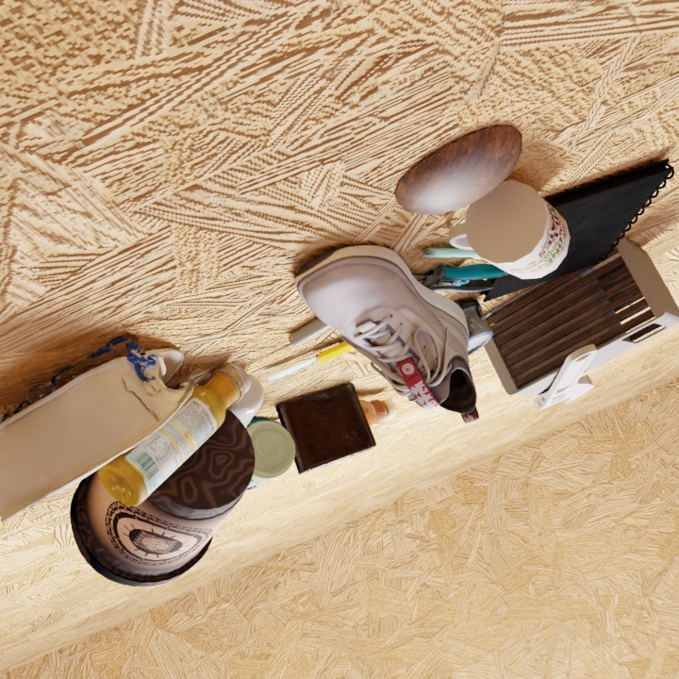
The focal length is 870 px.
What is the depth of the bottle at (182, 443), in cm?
86.6
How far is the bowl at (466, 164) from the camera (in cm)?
70.9
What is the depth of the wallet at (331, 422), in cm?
118.2
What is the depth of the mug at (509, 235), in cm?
80.9
